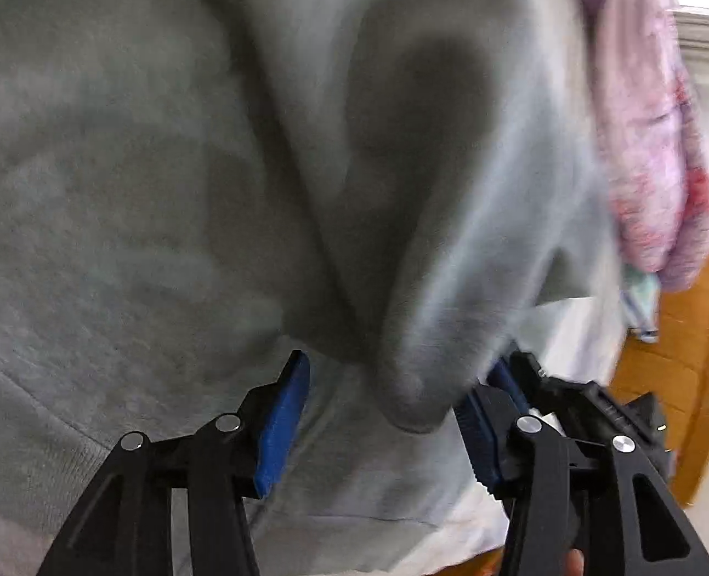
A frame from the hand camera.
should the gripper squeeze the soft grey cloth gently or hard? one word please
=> gently
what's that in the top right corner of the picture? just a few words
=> pink patterned fabric
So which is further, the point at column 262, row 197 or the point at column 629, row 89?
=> the point at column 629, row 89
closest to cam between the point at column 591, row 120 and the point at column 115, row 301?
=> the point at column 115, row 301
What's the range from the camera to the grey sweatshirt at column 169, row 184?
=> around 11.1 cm
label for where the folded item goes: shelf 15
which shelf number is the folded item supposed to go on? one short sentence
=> it goes on shelf 15.
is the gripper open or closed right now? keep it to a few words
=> it's open
